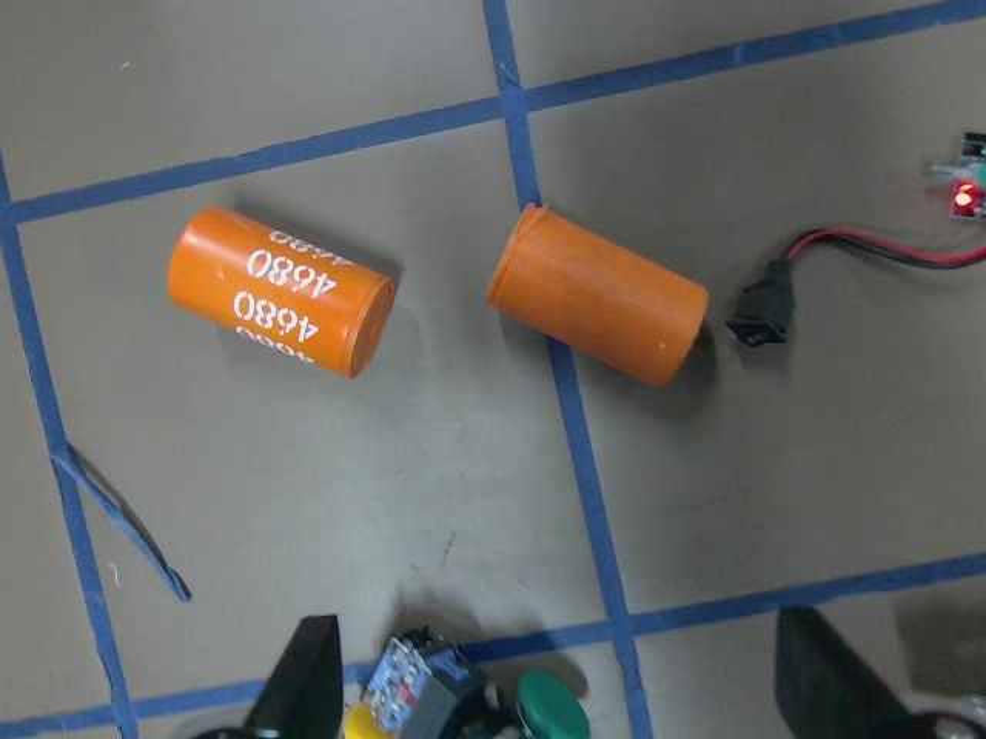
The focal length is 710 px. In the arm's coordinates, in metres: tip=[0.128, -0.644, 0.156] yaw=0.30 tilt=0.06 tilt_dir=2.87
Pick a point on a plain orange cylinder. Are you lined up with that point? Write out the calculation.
Plain orange cylinder: pixel (590, 293)
Where the gripper would land: (544, 471)
Error right in the image ~ 0.019 m
Error up in the image ~ 0.080 m
Image right, in the arm's axes = (cos(yaw), sin(yaw)) = (cos(0.30), sin(0.30)) = (0.955, 0.296)
Image up, in the arm's axes = (-sin(yaw), cos(yaw)) = (-0.296, 0.955)
Move = error right * image right + error up * image up = 0.019 * (0.955, 0.296) + 0.080 * (-0.296, 0.955) = (-0.006, 0.082) m
Target = tip + move = (0.128, -0.644) + (-0.006, 0.082) = (0.122, -0.562) m
Distance to move = sqrt((-0.006)**2 + 0.082**2) = 0.082 m
Lined up (within 0.02 m)? 0.082 >= 0.02, so no
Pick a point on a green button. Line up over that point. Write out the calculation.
Green button: pixel (552, 715)
Where the gripper would land: (544, 471)
Error right in the image ~ 0.002 m
Error up in the image ~ -0.100 m
Image right, in the arm's axes = (cos(yaw), sin(yaw)) = (cos(0.30), sin(0.30)) = (0.955, 0.296)
Image up, in the arm's axes = (-sin(yaw), cos(yaw)) = (-0.296, 0.955)
Move = error right * image right + error up * image up = 0.002 * (0.955, 0.296) + (-0.100) * (-0.296, 0.955) = (0.032, -0.095) m
Target = tip + move = (0.128, -0.644) + (0.032, -0.095) = (0.160, -0.739) m
Distance to move = sqrt(0.032**2 + (-0.095)**2) = 0.100 m
Lined up before moving (within 0.02 m)? 0.100 >= 0.02, so no
